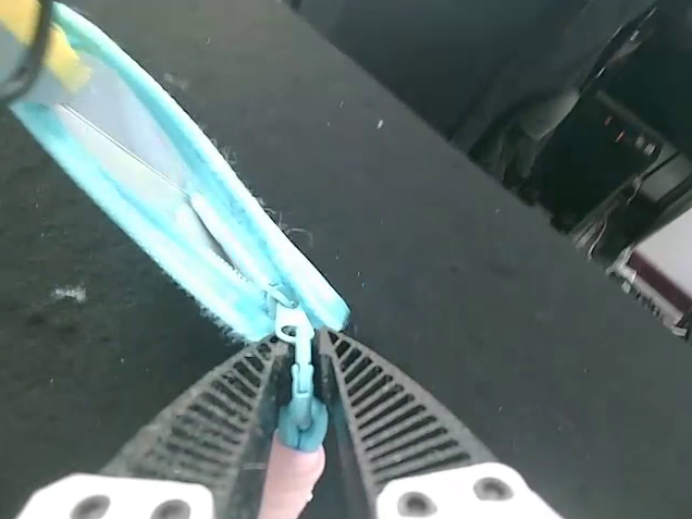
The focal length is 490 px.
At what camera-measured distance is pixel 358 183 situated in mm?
402

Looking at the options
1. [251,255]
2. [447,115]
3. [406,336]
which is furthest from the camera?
[447,115]

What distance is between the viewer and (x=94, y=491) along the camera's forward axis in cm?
7.3

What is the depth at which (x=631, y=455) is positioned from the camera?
0.348m

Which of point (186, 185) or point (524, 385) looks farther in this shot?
point (524, 385)

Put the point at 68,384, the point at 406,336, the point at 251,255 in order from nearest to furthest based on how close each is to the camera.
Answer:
the point at 251,255, the point at 68,384, the point at 406,336

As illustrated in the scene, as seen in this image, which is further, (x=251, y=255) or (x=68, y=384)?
(x=68, y=384)

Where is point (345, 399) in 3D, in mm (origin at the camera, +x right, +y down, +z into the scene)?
(0, 29, 103)

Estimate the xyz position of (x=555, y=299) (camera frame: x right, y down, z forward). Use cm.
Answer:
(17.0, 3.3, 40.4)

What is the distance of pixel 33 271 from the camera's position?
0.902 feet

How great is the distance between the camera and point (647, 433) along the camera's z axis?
14.28 inches

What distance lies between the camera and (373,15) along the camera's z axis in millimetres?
718

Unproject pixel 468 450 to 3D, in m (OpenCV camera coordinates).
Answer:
(0.021, 0.033, 0.086)

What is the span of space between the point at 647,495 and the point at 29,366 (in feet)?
1.275

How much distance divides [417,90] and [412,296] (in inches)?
18.77

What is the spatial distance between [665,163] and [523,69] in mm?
607

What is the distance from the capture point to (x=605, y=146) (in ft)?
3.567

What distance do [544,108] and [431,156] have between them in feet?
1.285

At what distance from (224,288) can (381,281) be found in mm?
220

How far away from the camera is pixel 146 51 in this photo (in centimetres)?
40.2

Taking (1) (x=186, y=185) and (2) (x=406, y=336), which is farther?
(2) (x=406, y=336)

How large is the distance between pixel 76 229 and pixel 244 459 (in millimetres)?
260

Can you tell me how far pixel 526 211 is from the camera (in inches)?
17.86
